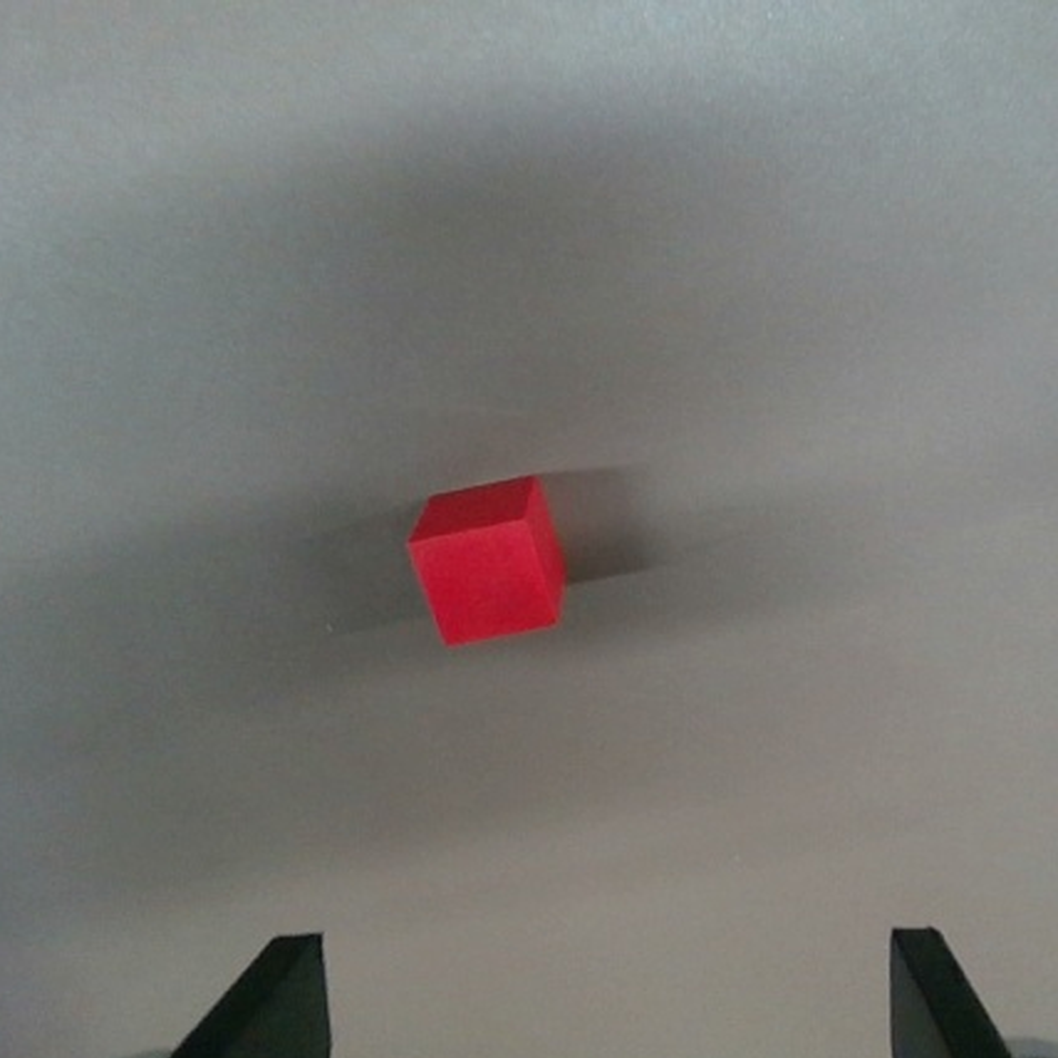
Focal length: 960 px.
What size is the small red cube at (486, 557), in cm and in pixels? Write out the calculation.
True span: about 4.5 cm
Opposite edges: (473, 490), (502, 635)
Span in the image = sqrt((502 - 473)^2 + (635 - 490)^2) = 148 px
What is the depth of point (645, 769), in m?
0.345
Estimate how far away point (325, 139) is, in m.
0.247
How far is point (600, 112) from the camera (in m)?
0.246
